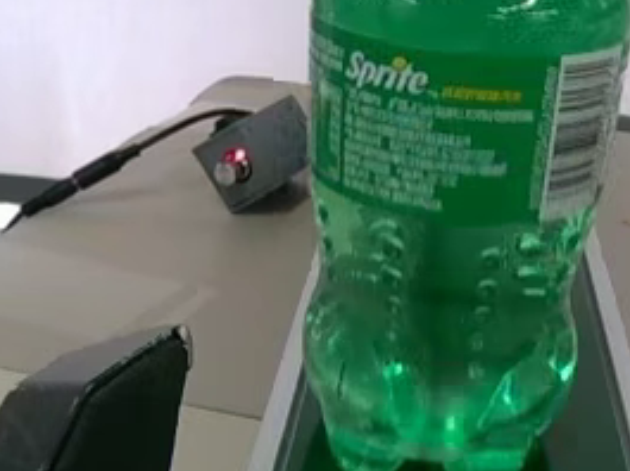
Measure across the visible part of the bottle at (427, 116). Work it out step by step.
Actual size ≈ 6.0 cm
Opposite edges: (314, 114), (614, 120)
Apparent size = √((614 - 314)² + (120 - 114)²) = 300 px
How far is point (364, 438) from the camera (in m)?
0.21
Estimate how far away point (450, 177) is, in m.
0.18
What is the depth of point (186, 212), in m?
0.50
